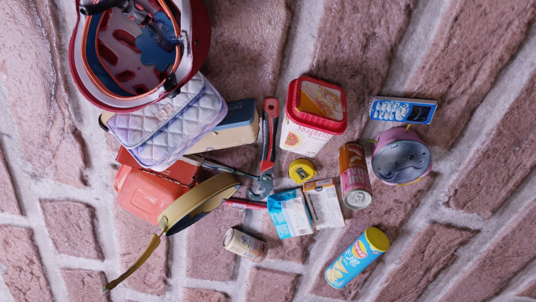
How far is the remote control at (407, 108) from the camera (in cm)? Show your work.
Opposite edges: (370, 107), (434, 112)
Physical size parallel to the image plane ≈ 12.6 cm
Size in the image = √((434 − 370)² + (112 − 107)²) = 64 px
Focal length ≈ 380 px
Distance from the camera = focal length × physical size ÷ size in the image = 380 × 12.6 ÷ 64 = 74.8 cm
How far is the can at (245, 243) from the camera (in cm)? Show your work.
Opposite edges: (224, 235), (266, 255)
Physical size parallel to the image plane ≈ 12.6 cm
Size in the image = √((266 − 224)² + (255 − 235)²) = 47 px
Distance from the camera = focal length × physical size ÷ size in the image = 380 × 12.6 ÷ 47 = 101.9 cm
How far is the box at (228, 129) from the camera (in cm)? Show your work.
Opposite edges: (184, 152), (257, 139)
Physical size parallel to the image plane ≈ 14.7 cm
Size in the image = √((257 − 184)² + (152 − 139)²) = 74 px
Distance from the camera = focal length × physical size ÷ size in the image = 380 × 14.7 ÷ 74 = 75.5 cm
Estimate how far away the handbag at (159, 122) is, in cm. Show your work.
Opposite edges: (129, 152), (209, 81)
Physical size parallel to the image plane ≈ 19.3 cm
Size in the image = √((209 − 129)² + (152 − 81)²) = 107 px
Distance from the camera = focal length × physical size ÷ size in the image = 380 × 19.3 ÷ 107 = 68.5 cm
